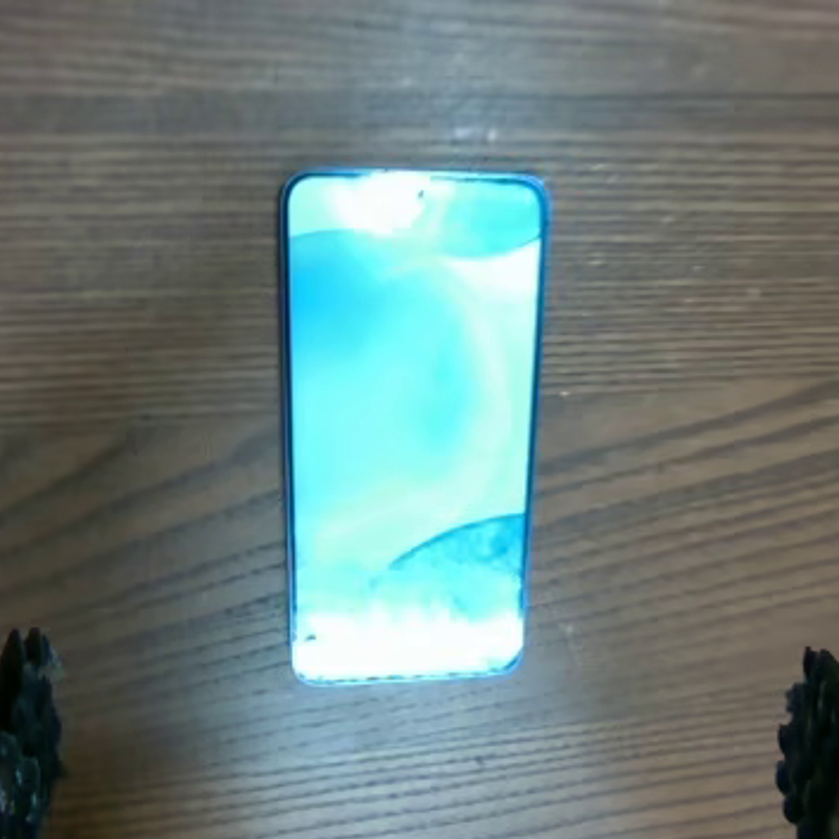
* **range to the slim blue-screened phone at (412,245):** 219 mm
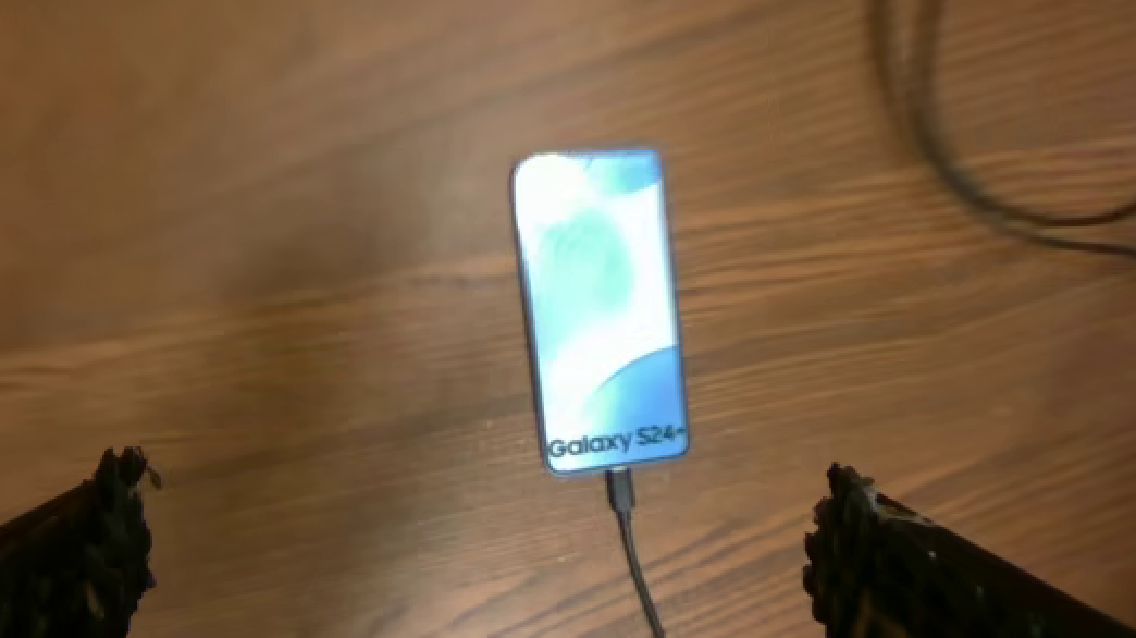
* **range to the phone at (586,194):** 355 mm
